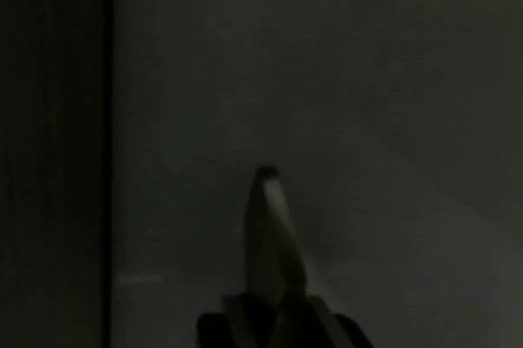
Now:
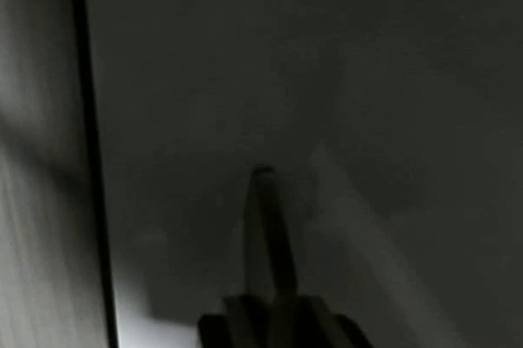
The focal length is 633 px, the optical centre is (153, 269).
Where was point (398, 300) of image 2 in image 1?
[395, 327]
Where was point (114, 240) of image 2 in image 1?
[117, 254]
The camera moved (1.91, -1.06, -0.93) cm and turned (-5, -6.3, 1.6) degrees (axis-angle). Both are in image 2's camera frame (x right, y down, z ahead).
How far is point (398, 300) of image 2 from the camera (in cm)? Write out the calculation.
Match in image 1: (395, 327)
Lens distortion: small
Corrected for the turn = (395, 327) rotated by (5, 6.3, -1.6) degrees = (478, 265)
Parallax in x = 478 - 398 = 80 px
Pixels from centre = 478 - 153 = 325 px
Depth = (focal length * move right - pixels from centre * move ahead) / parallax = (633 * 1.91 - 325 * (-0.93)) / 80 = (1209.03 - (-302.25)) / 80 = 1511.28 / 80 = 18.9 cm
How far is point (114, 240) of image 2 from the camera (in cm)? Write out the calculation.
Match in image 1: (117, 254)
Lens distortion: small
Corrected for the turn = (117, 254) rotated by (5, 6.3, -1.6) degrees = (186, 198)
Parallax in x = 186 - 114 = 72 px
Pixels from centre = 186 - 153 = 33 px
Depth = (focal length * move right - pixels from centre * move ahead) / parallax = (633 * 1.91 - 33 * (-0.93)) / 72 = (1209.03 - (-30.69)) / 72 = 1239.72 / 72 = 17.2 cm
